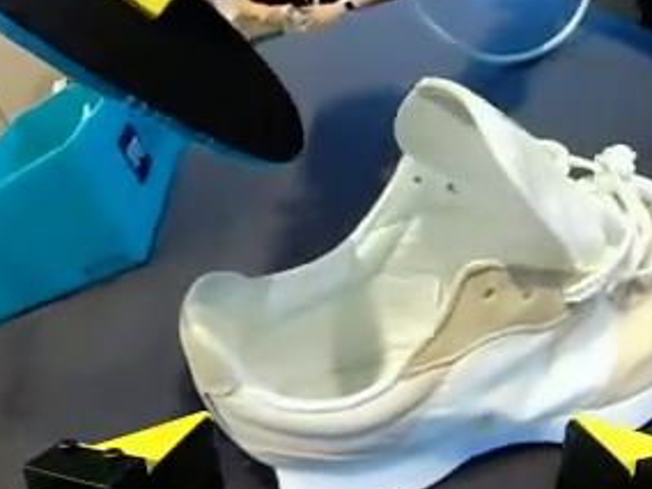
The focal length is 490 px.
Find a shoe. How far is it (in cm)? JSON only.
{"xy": [522, 283], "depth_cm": 15.6}
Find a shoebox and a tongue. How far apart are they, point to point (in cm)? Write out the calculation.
Shoebox: at (53, 214), depth ≈ 35.9 cm
Tongue: at (451, 129), depth ≈ 17.2 cm
Gap across the image ≈ 32.5 cm
Depth gap = 35.9 − 17.2 = 18.7 cm
Straight-line distance = √(gap across the image² + depth gap²) = √(32.5² + 18.7²) = 37.5 cm
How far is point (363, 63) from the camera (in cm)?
66.8
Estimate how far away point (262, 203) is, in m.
0.442
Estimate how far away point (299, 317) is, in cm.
21.7
